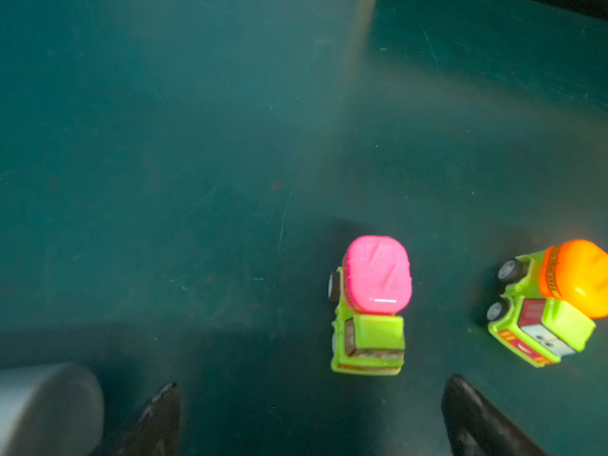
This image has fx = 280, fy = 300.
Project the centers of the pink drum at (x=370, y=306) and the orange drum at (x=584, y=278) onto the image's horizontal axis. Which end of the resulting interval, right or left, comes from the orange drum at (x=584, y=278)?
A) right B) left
A) right
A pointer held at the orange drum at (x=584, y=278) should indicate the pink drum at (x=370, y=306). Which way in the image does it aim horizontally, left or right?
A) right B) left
B) left
